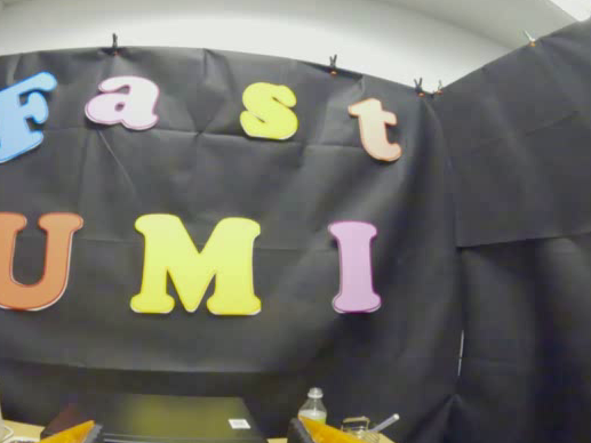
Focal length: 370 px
Which one is farther, camera-wise: the spot at <469, 290> or the small bottle @ <313, 403>? Answer in JSON.
=> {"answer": "spot at <469, 290>"}
Calculate the distance from the small bottle @ <313, 403> to the spot at <335, 292>. I need it in centimetres. Round it. Answer in JSON.
=> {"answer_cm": 44}
I'm trying to tell which is farther from the camera, the spot at <113, 330> or the spot at <382, 214>. Answer in JSON.
=> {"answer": "spot at <382, 214>"}
